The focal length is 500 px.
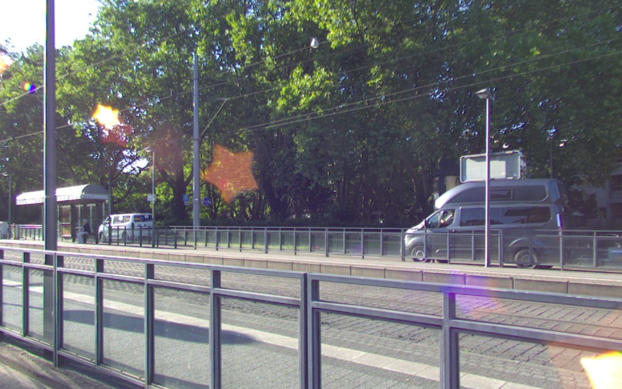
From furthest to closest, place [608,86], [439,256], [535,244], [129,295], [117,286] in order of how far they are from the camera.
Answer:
[608,86] → [439,256] → [535,244] → [117,286] → [129,295]

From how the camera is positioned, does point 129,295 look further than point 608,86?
No

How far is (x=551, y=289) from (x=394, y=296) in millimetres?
3018

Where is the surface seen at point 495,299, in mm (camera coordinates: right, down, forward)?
(3470, 1944, 9561)

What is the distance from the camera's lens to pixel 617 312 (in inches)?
328

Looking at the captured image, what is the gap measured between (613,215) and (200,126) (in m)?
27.1

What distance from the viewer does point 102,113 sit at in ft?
139

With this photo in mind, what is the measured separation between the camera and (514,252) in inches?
584

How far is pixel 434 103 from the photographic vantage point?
27.7 metres

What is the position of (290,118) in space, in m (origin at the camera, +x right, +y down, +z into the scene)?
(-1.15, -3.96, 26.84)

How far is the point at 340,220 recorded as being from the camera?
37141mm

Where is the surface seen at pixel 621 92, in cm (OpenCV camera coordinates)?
(1317, -421, 2207)

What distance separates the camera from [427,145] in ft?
85.7

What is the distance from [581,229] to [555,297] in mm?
4992

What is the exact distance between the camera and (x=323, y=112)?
2718 cm

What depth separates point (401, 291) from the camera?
10.7 m

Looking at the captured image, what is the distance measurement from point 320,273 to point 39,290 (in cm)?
701

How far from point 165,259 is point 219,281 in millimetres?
6071

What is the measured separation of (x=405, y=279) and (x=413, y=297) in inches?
78.5

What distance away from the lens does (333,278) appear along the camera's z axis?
13006mm

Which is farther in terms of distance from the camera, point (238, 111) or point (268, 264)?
point (238, 111)

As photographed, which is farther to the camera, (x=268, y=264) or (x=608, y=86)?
(x=608, y=86)

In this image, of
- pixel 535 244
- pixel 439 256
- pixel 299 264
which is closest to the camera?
pixel 535 244
